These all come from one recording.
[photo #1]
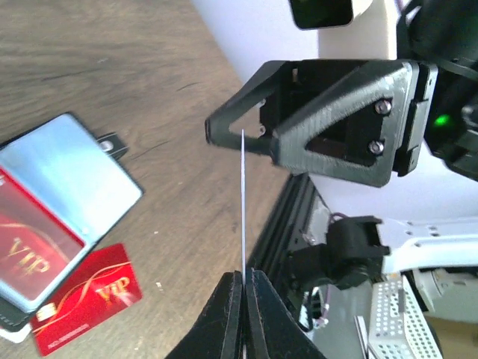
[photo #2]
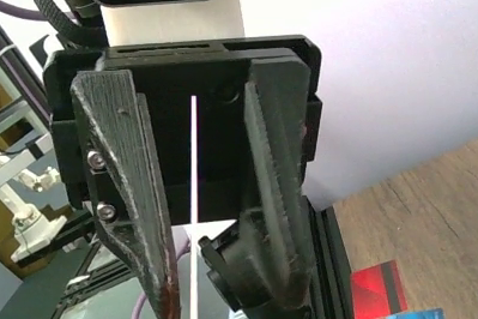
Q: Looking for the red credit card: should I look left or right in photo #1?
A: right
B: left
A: B
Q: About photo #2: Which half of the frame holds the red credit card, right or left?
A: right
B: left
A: A
